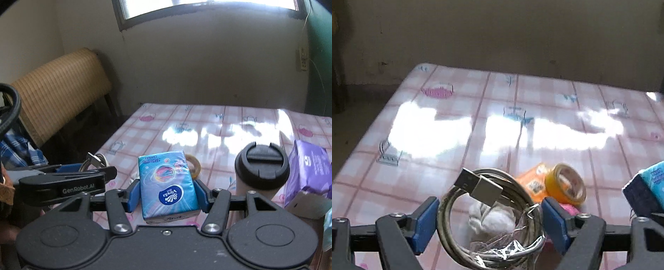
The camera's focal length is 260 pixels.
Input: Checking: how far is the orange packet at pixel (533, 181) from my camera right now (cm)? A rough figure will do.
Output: 33 centimetres
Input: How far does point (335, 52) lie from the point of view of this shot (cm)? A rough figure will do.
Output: 110 centimetres
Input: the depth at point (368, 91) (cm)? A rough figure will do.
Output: 124 centimetres
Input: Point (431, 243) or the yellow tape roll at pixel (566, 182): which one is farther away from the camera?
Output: The yellow tape roll at pixel (566, 182)
